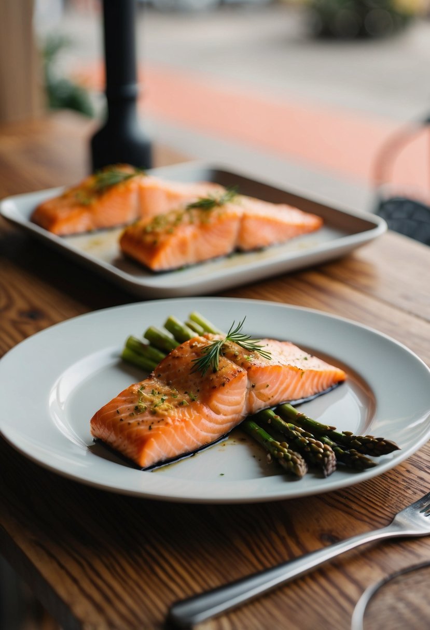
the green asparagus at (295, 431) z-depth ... 66 cm
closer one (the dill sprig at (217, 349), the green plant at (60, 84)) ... the dill sprig
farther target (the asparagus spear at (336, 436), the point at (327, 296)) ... the point at (327, 296)
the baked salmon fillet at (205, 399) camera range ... 67 cm
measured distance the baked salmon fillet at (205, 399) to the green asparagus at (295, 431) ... 6 cm
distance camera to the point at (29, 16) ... 161 cm
